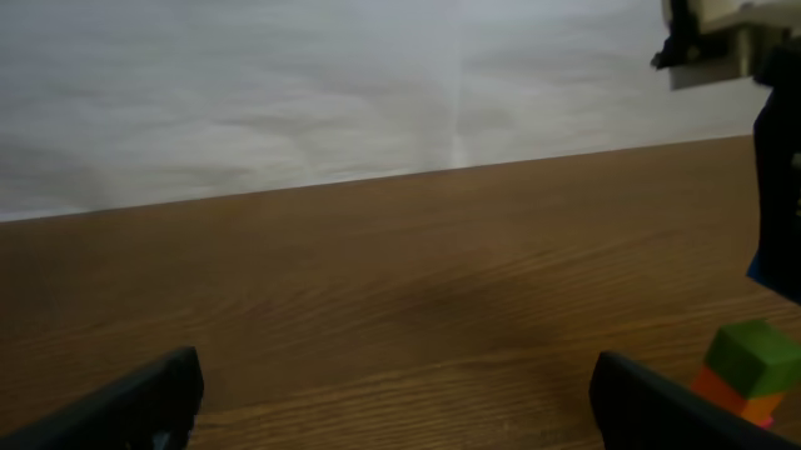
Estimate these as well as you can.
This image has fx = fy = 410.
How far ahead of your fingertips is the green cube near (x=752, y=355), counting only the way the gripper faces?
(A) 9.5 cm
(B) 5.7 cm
(A)
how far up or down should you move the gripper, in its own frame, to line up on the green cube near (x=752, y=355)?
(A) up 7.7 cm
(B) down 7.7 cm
(B)
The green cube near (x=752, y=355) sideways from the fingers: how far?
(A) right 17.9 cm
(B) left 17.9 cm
(A)
